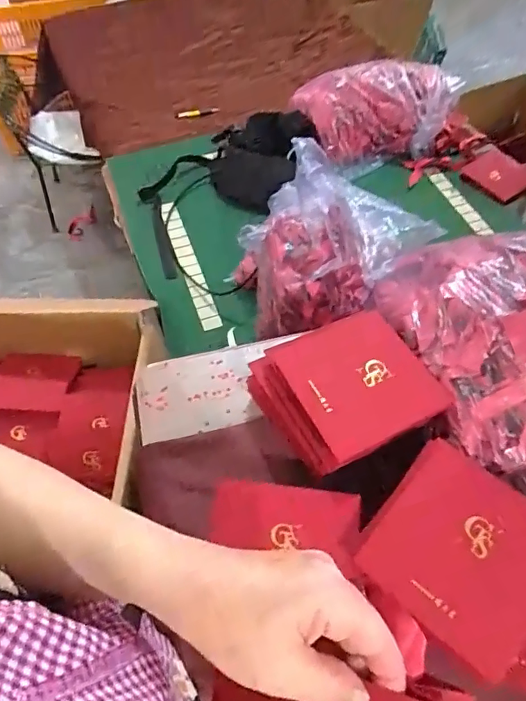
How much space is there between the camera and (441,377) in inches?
21.60

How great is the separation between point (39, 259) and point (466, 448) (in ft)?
5.453

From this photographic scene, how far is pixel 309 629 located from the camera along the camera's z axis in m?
0.247

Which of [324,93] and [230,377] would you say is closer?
[230,377]

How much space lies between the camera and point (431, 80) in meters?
1.248

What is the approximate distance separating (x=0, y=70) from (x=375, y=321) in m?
1.779

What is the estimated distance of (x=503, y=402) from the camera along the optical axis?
1.745 ft

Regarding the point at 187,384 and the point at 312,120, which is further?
the point at 312,120

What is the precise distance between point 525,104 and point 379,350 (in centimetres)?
164.6

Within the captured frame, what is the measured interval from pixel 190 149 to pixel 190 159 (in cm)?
4.0

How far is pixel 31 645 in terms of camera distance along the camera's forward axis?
0.217m

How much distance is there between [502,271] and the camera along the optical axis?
574 mm

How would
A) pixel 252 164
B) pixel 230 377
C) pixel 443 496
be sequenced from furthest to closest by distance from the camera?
pixel 252 164 > pixel 230 377 > pixel 443 496

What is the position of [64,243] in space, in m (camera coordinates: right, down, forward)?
(-0.717, -0.384, 1.865)

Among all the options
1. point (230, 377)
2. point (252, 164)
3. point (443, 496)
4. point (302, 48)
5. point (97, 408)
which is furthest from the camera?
point (302, 48)

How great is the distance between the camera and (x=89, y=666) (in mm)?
232

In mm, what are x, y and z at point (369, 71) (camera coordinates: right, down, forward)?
(259, -677, 1258)

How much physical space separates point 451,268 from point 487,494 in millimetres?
271

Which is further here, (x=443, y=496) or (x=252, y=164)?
(x=252, y=164)

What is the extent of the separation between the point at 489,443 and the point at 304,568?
349 millimetres

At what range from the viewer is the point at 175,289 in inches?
55.31

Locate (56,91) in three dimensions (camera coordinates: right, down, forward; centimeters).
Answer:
(-80.0, -100.2, 200.5)

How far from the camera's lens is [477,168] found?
4.170ft
